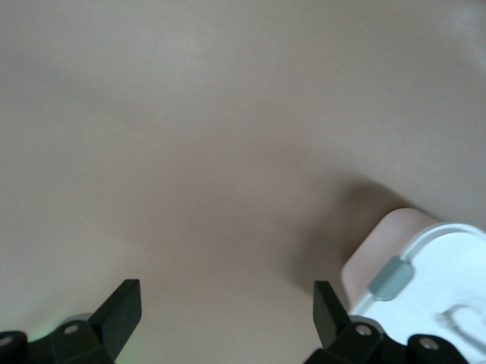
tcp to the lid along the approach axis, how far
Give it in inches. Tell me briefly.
Roughly 9.4 in ahead of the tips.
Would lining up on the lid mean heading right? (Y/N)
Y
